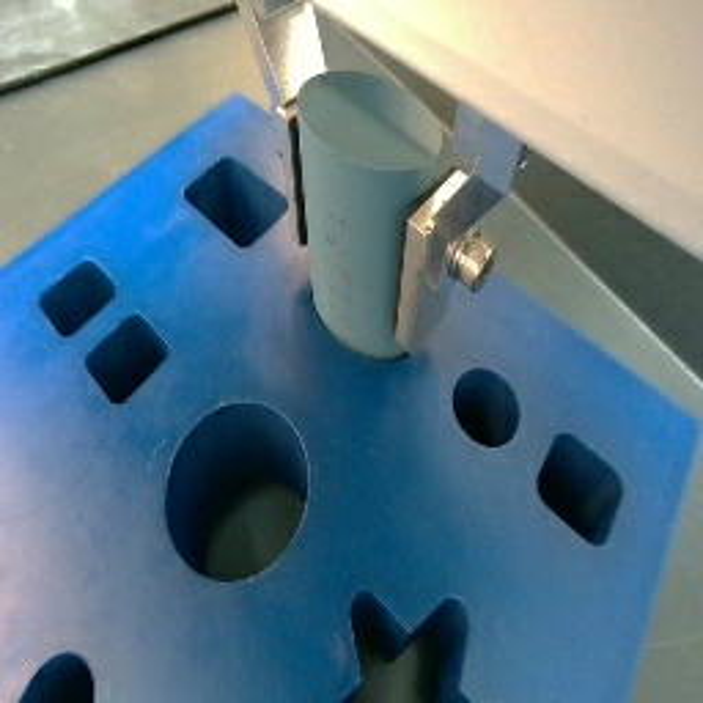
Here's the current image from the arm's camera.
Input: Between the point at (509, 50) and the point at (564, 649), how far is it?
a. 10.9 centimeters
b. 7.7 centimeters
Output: a
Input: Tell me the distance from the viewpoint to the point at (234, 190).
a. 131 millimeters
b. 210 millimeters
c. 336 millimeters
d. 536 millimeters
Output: b
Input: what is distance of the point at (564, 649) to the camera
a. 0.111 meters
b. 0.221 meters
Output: a
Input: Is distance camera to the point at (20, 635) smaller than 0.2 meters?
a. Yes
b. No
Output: a
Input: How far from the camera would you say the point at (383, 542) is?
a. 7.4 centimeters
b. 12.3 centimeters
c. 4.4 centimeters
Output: b
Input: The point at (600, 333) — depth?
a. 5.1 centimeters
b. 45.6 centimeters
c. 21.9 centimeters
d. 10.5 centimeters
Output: c
